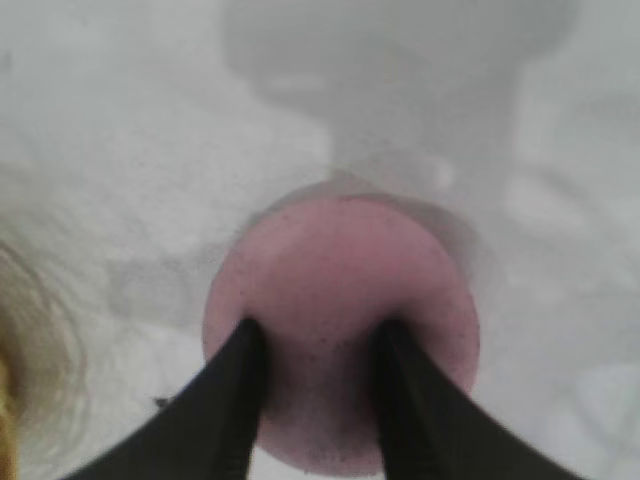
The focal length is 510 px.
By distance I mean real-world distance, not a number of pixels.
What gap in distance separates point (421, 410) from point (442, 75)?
7.6cm

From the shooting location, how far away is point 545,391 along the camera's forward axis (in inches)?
5.49

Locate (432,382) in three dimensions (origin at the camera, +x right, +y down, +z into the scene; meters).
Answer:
(0.020, 0.028, 0.094)

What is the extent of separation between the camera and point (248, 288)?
121 millimetres

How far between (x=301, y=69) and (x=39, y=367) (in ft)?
0.40

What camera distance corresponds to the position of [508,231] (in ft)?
0.42

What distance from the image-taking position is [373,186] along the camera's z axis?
13.0cm

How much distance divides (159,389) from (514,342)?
10.5 centimetres

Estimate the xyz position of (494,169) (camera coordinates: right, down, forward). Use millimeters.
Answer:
(42, -14, 125)

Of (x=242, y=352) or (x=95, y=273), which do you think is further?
(x=95, y=273)

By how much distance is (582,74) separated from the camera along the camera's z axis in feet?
0.38

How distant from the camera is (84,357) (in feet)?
0.52

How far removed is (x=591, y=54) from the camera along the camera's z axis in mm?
115

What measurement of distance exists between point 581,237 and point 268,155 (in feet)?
0.26

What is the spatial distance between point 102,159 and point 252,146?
0.04 meters

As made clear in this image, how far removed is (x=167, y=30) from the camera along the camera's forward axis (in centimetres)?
12.8

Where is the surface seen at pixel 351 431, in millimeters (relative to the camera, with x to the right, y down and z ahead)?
(7, 47, 120)

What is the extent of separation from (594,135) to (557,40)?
23 mm

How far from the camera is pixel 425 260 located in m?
0.12
